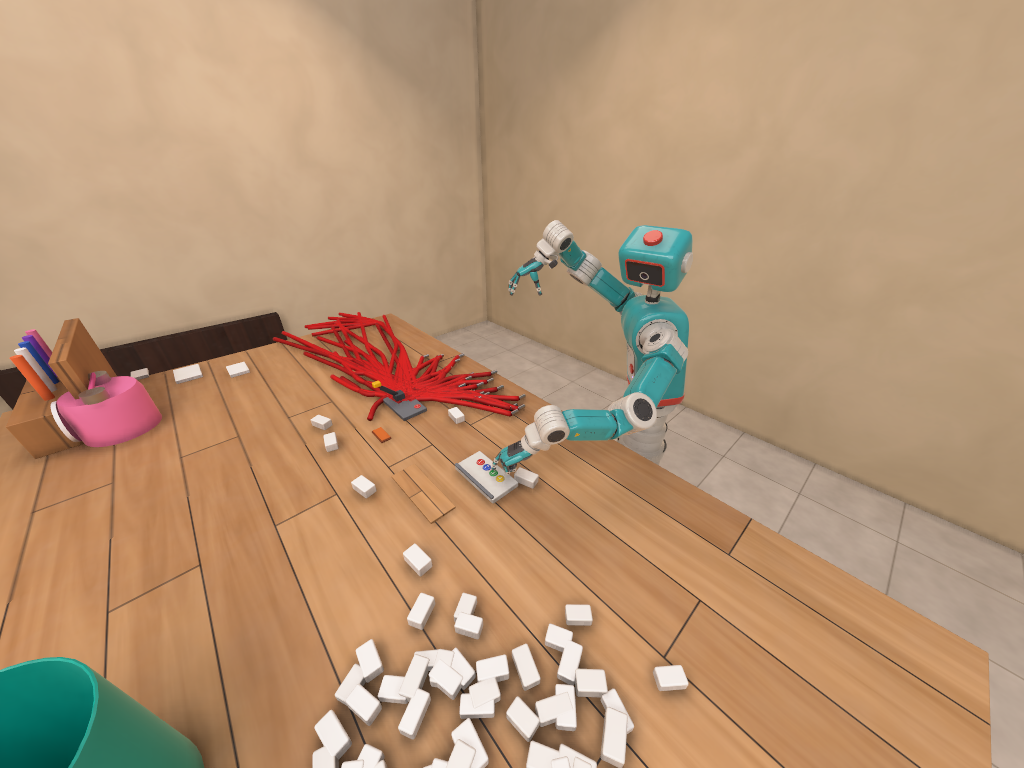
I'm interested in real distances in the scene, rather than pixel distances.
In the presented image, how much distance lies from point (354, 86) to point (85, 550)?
8.515 feet

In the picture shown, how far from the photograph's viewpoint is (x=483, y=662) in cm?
50.3

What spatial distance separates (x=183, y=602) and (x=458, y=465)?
20.01 inches

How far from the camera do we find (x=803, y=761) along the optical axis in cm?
43.5

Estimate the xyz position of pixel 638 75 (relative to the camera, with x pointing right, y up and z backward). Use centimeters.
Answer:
(66.0, 160.9, -188.3)

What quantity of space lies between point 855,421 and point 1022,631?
83.2cm

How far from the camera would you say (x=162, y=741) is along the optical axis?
373 mm

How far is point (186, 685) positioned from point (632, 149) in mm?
2578

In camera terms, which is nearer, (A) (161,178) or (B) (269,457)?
(B) (269,457)

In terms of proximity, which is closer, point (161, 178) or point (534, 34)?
point (161, 178)

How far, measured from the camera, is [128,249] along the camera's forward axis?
181.8 centimetres

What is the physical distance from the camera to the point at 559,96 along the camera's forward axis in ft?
7.359

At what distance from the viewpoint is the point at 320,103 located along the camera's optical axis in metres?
2.103

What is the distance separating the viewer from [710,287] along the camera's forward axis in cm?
198.6

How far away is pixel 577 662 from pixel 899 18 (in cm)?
218.6

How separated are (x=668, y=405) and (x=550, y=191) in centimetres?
205.1

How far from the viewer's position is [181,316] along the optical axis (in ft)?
6.736

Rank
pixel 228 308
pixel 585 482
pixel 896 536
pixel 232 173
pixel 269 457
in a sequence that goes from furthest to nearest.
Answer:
pixel 228 308 > pixel 232 173 > pixel 896 536 > pixel 269 457 > pixel 585 482

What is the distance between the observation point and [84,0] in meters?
1.473

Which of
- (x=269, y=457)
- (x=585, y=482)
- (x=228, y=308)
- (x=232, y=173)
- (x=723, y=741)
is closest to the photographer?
(x=723, y=741)

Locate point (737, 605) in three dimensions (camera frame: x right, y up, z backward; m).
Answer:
(0.367, -0.361, -0.588)

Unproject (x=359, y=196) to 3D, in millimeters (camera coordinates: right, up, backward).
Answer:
(-1026, 1261, -2428)

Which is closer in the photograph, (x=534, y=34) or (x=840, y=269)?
(x=840, y=269)
